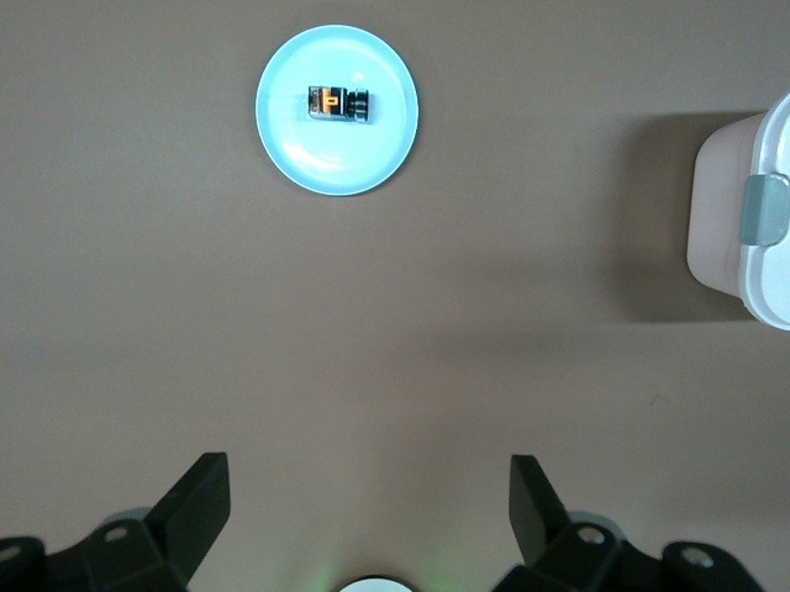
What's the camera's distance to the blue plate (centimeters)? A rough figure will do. 57
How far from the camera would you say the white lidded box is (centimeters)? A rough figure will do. 45
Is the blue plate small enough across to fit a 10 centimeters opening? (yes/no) no
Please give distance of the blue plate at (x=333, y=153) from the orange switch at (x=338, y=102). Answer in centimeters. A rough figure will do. 6
